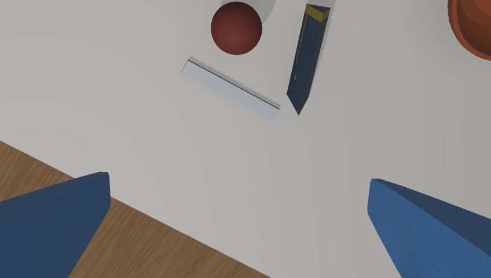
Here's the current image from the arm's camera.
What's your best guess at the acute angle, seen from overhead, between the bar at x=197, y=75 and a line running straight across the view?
31 deg.
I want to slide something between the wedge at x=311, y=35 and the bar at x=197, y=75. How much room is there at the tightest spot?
16 mm.
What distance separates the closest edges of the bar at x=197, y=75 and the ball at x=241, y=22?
30 mm.
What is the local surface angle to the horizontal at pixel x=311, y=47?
90 deg.
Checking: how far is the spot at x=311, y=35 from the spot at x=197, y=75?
109 mm.
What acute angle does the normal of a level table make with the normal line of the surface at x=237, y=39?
12 deg.
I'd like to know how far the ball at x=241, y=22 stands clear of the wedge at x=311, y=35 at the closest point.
39 mm.
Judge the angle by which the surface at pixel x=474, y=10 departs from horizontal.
0 deg.
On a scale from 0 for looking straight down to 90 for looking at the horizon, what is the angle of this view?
27 deg.
